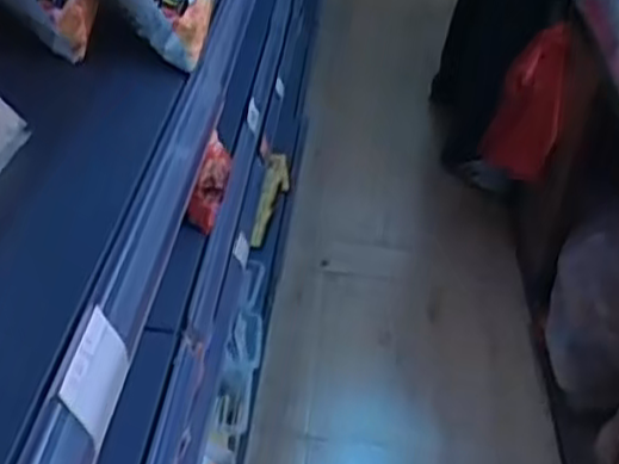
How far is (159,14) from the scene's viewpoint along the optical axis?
0.731 m

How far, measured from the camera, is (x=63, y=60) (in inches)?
29.24

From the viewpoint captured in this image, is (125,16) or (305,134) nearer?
(125,16)

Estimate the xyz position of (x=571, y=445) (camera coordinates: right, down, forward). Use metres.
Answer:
(0.527, 0.430, 1.805)

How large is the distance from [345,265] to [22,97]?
1.575 m

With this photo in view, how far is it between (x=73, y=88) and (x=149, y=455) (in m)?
0.454

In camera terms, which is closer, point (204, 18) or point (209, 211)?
point (204, 18)

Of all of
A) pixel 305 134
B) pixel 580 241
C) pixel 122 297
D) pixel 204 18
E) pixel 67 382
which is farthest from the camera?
pixel 305 134

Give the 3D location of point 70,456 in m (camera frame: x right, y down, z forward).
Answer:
(-0.117, 0.111, 0.422)

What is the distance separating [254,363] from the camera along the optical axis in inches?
67.41

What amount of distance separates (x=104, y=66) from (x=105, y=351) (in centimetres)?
35.0

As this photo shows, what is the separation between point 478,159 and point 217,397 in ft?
3.931

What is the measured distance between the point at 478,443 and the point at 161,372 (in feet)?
3.154

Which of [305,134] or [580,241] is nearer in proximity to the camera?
[580,241]

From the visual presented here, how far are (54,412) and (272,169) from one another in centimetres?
206.0

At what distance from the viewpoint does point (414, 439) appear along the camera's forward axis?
1715 mm

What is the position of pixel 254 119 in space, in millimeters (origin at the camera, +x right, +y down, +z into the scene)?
(-90, -184, 1422)

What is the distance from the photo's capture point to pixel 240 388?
1665 mm

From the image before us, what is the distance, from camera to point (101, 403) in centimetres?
45.4

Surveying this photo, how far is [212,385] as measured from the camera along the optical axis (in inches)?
61.90

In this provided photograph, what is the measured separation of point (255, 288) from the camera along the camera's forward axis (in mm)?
1871

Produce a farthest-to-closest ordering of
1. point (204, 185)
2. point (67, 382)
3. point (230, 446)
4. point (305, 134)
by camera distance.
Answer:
point (305, 134)
point (230, 446)
point (204, 185)
point (67, 382)

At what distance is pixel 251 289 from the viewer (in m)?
1.846
